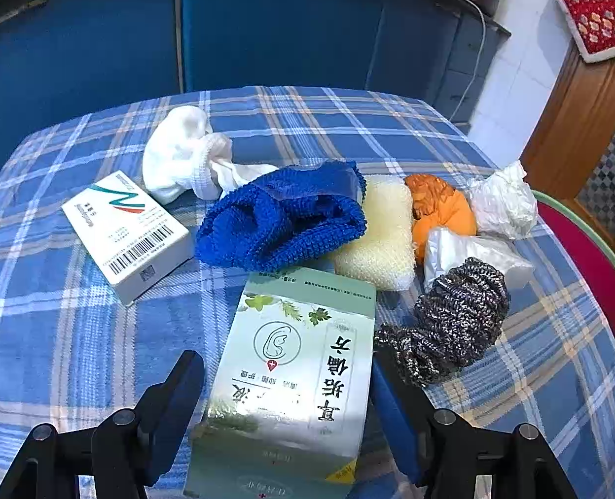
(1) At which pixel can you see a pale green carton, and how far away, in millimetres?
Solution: 294,374, 102 mm
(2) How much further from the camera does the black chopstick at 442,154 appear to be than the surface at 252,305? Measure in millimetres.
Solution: not in view
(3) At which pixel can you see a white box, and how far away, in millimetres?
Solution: 127,231, 141 mm
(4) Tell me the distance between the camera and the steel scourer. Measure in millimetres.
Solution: roughly 114 mm
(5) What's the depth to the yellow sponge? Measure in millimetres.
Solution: roughly 152 mm
